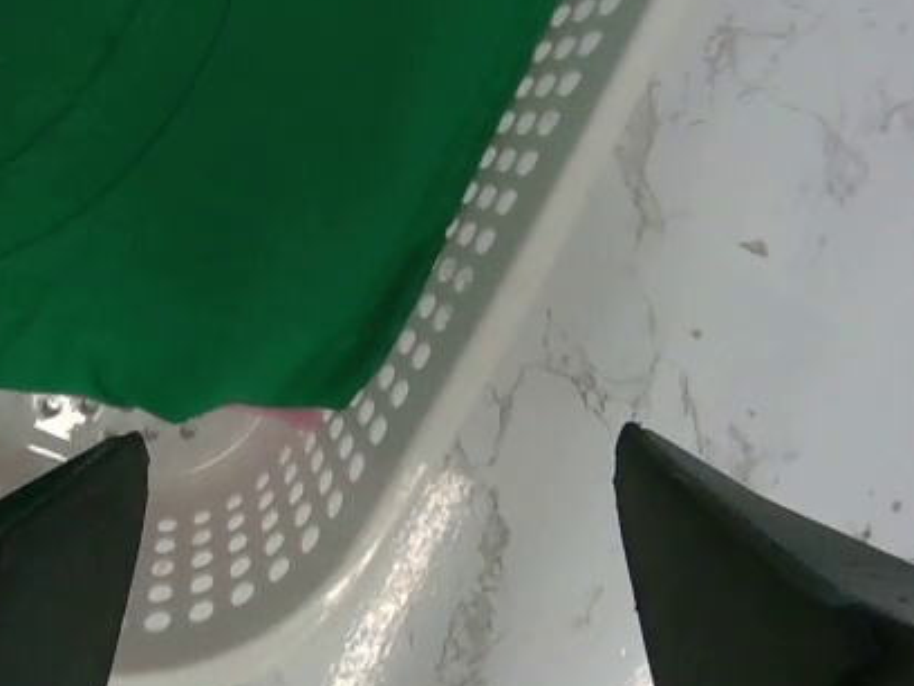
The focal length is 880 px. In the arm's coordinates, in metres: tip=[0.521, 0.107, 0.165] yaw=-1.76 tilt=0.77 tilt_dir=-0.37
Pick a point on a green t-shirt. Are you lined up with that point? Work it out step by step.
Green t-shirt: pixel (128, 126)
Where the gripper would land, going straight down: (321, 370)
Offset right in the image ≈ -0.046 m
Offset up in the image ≈ 0.061 m
Image right, in the arm's axes = (cos(yaw), sin(yaw)) = (cos(-1.76), sin(-1.76)) = (-0.188, -0.982)
Image up, in the arm's axes = (-sin(yaw), cos(yaw)) = (0.982, -0.188)
Move = offset right × image right + offset up × image up = -0.046 × (-0.188, -0.982) + 0.061 × (0.982, -0.188) = (0.069, 0.034) m
New position = tip + move = (0.521, 0.107) + (0.069, 0.034) = (0.590, 0.141) m
Length of the move = √(0.069² + 0.034²) = 0.077 m
Lined up (within 0.02 m)? 0.077 ≥ 0.02, so no
